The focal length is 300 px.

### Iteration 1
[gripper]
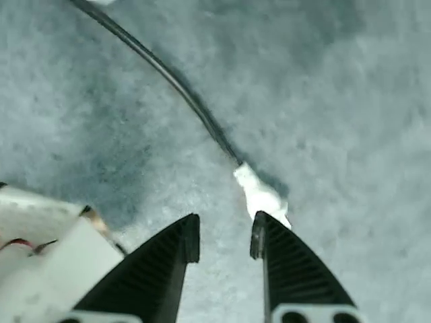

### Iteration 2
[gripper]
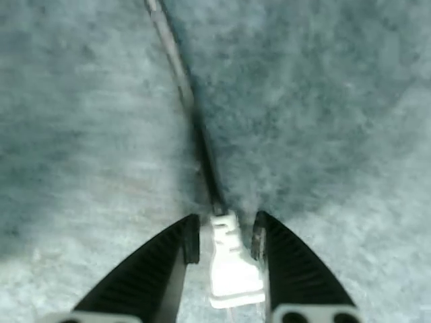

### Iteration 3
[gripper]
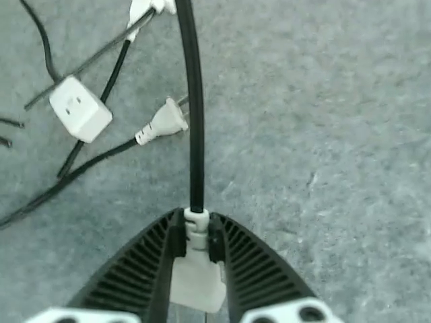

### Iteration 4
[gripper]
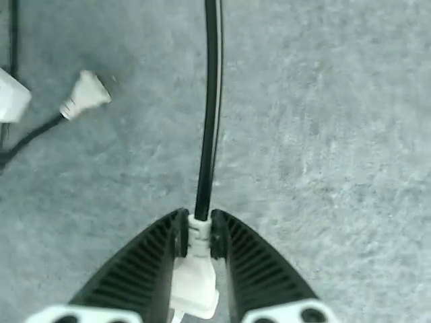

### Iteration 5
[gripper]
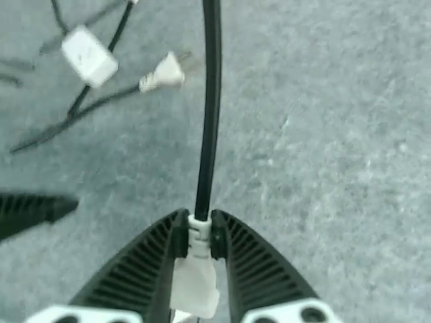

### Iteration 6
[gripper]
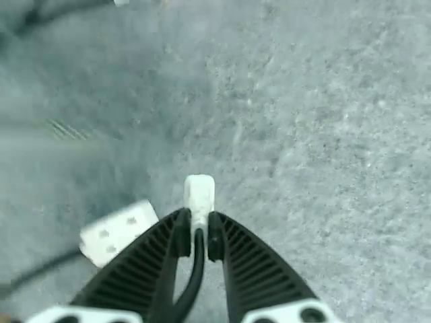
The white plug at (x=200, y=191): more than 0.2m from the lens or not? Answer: no
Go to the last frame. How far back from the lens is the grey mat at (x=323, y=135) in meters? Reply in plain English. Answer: The grey mat at (x=323, y=135) sits about 0.211m away.
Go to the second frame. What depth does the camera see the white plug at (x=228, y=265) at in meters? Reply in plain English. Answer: Roughly 0.112m.
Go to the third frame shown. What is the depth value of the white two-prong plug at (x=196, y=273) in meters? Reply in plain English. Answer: Its depth is about 0.125m.
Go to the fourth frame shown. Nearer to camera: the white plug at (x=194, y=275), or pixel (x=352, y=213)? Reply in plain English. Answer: The white plug at (x=194, y=275), by the look of it.
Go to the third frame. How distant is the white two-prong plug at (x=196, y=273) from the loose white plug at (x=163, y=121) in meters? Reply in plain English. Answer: Approximately 0.123m.
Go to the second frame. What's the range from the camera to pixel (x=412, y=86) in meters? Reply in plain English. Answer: Looks like 0.105m.
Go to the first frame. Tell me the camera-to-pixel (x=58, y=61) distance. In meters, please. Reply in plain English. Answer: Maybe 0.164m.
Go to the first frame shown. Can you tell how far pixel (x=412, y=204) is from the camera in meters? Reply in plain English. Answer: It's roughly 0.189m from the lens.
